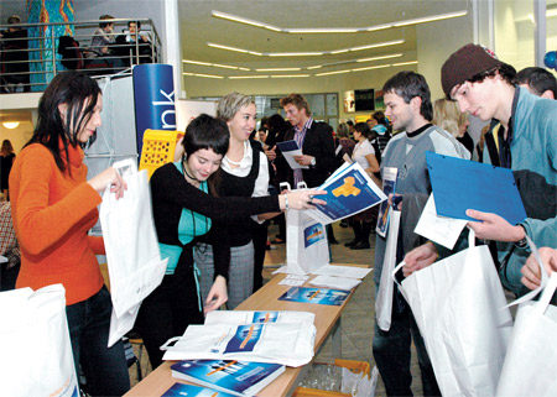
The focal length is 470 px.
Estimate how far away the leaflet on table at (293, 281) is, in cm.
227.9
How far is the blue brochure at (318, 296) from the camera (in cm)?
205.1
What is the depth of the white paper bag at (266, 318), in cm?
167.3
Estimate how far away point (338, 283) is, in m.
2.219
